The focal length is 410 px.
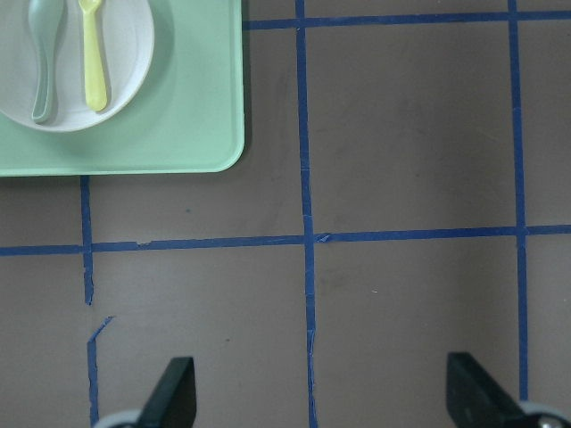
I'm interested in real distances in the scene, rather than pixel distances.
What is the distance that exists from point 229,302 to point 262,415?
0.135 m

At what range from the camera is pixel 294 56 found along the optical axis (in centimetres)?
45.8

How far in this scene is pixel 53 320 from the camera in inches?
18.28

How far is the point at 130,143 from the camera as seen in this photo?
45.7 centimetres

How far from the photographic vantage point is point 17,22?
449 millimetres

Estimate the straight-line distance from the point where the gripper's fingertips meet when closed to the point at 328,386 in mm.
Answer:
344

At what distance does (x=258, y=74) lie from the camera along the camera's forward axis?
458 mm

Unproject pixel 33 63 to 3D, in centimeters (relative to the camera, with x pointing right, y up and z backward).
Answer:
(-27.7, 16.6, -45.0)

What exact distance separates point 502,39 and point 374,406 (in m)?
0.439

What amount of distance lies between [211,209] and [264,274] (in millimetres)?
93

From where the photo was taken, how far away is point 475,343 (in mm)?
474

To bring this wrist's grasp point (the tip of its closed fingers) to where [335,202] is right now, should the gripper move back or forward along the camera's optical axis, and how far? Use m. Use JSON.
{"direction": "forward", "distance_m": 0.305}

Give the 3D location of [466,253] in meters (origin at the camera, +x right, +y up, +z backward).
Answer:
(0.204, -0.043, -0.470)

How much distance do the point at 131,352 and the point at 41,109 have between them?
28.4cm

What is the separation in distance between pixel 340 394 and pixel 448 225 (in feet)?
0.752

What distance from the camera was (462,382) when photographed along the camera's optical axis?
0.133m

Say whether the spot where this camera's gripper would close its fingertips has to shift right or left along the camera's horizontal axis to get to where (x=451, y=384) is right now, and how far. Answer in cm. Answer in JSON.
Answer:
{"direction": "right", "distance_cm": 4.5}

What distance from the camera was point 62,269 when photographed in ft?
1.516

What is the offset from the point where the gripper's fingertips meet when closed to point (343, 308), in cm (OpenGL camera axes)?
(5.3, -4.8, -31.0)

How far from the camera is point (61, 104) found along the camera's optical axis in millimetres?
450

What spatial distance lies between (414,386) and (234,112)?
372 mm

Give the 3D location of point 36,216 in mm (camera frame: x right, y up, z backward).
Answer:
(-279, -1, -459)
